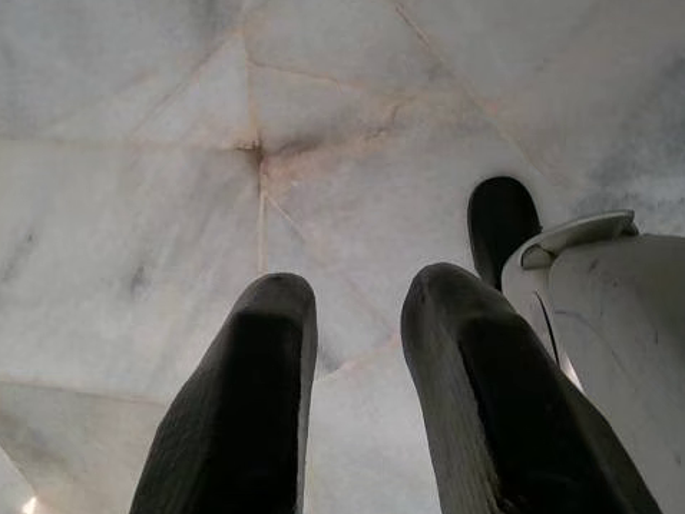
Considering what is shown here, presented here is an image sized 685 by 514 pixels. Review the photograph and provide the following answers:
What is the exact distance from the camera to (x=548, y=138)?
2.029 ft

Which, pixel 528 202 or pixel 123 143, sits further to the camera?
pixel 123 143

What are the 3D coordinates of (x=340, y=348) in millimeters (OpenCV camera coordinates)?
(-3, 106, 683)

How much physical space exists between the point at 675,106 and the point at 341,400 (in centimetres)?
47.2

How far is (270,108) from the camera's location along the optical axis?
663 mm

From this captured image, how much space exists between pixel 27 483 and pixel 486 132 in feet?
2.491

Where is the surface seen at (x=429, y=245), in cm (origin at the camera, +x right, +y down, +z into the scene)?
(9.5, -1.3, 65.0)

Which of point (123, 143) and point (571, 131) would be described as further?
point (123, 143)

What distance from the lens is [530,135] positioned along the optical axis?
62.1 centimetres

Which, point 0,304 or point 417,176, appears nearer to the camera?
point 417,176

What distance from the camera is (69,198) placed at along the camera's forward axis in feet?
2.393

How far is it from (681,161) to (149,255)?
59.9 cm

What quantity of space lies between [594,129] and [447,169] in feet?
0.499

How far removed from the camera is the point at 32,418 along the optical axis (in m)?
0.782

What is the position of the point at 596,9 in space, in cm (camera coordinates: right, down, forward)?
(25.7, -25.1, 60.0)

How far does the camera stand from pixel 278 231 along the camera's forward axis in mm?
679

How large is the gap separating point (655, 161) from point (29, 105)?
0.732 m

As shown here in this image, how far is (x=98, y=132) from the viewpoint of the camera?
0.709 m

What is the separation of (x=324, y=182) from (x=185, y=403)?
1.983 ft

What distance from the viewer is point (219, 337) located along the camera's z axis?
0.075 metres

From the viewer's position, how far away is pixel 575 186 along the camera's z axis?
621mm
